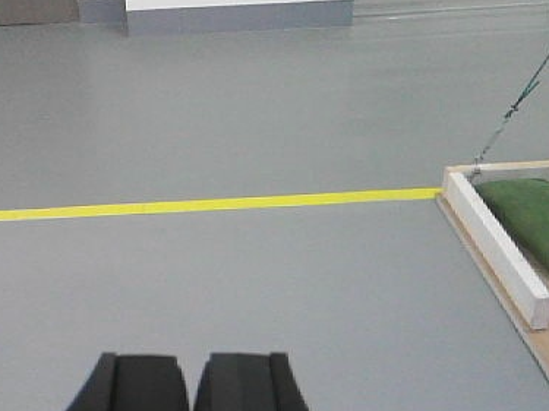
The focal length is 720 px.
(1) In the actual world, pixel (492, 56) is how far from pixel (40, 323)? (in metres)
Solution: approx 2.01 m
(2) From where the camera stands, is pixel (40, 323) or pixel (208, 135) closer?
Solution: pixel (40, 323)
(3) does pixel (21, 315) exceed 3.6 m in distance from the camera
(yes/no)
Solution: No.
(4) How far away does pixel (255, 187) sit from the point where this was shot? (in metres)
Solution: Roughly 1.96 m from the viewpoint.
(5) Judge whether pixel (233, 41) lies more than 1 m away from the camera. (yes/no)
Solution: Yes.
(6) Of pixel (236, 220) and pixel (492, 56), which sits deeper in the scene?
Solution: Pixel (492, 56) is the more distant one.
